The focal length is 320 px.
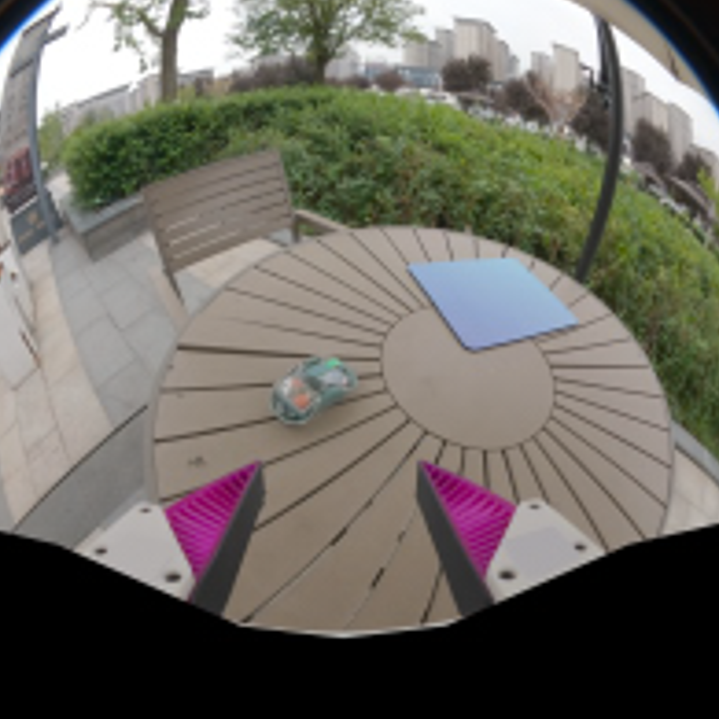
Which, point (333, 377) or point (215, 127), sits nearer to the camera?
point (333, 377)

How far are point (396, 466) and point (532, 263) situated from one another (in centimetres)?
55.1

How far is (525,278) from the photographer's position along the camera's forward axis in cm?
54.8

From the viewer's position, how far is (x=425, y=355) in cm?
40.6

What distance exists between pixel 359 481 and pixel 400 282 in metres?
0.338

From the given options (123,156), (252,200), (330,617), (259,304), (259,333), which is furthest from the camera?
(123,156)

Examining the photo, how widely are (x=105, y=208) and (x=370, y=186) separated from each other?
241.5 cm

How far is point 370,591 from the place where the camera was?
217 millimetres

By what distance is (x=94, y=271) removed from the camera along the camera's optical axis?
1.917m

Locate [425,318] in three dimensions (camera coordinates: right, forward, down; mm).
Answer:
(96, 454, -58)

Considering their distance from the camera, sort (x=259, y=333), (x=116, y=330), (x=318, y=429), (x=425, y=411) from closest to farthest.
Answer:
(x=318, y=429), (x=425, y=411), (x=259, y=333), (x=116, y=330)

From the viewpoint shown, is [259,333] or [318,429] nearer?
[318,429]

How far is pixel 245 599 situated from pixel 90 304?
2339mm

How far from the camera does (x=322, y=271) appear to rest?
53.0cm

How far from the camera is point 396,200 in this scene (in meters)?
1.850

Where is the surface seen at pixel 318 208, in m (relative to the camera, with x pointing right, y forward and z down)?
(-0.297, 2.236, -1.139)

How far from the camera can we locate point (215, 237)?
868 mm

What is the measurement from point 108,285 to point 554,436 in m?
2.572

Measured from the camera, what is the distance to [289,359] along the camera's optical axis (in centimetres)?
38.9

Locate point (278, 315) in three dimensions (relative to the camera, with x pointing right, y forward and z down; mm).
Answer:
(-115, 446, -63)

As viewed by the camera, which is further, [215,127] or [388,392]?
[215,127]

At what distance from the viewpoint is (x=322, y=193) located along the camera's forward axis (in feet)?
7.162

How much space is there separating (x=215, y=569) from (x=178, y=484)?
0.238m
